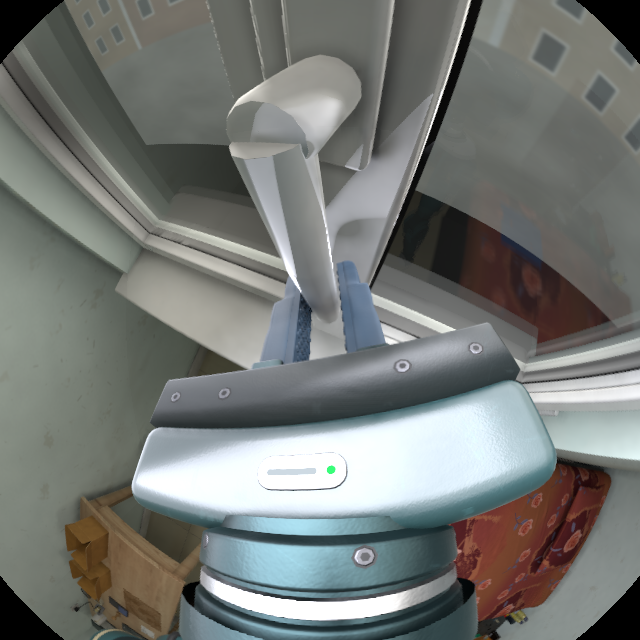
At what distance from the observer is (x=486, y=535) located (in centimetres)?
63.9

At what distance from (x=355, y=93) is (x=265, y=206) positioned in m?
0.038

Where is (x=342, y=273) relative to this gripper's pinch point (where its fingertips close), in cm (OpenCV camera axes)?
(1.0, -0.1, -2.0)

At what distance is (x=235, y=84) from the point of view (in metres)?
0.077

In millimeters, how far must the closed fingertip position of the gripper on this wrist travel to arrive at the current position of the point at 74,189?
572

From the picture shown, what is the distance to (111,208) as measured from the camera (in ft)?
1.168

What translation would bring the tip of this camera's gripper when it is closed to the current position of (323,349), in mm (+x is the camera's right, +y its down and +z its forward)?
(4, 80, 317)

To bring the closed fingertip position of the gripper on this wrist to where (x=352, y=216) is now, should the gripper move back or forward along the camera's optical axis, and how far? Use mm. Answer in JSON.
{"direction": "back", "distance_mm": 32}

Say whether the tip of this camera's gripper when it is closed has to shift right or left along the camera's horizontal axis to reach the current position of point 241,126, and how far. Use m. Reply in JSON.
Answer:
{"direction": "left", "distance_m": 0.018}

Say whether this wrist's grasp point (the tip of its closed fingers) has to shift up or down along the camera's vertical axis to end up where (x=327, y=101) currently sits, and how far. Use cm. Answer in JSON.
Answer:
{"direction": "up", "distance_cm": 1.9}

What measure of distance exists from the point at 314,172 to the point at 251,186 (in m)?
0.014

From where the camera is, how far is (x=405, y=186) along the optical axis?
87mm

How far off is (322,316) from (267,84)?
0.373 feet

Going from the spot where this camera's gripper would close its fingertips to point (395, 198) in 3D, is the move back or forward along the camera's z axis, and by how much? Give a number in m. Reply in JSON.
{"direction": "back", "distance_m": 0.056}

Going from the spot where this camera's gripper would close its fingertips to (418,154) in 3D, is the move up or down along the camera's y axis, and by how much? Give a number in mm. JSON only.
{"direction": "up", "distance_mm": 35}

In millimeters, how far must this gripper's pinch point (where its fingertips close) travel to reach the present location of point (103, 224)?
593

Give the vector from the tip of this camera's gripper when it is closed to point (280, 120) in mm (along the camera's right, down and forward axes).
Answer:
(-9, -10, -118)

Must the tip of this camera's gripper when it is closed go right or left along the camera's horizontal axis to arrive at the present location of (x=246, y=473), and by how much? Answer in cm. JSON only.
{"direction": "left", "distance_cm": 1.9}

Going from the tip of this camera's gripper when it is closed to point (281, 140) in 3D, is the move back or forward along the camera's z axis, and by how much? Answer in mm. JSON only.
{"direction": "back", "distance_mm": 114}

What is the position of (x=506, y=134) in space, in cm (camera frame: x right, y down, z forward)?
(122.2, -121.5, 95.4)
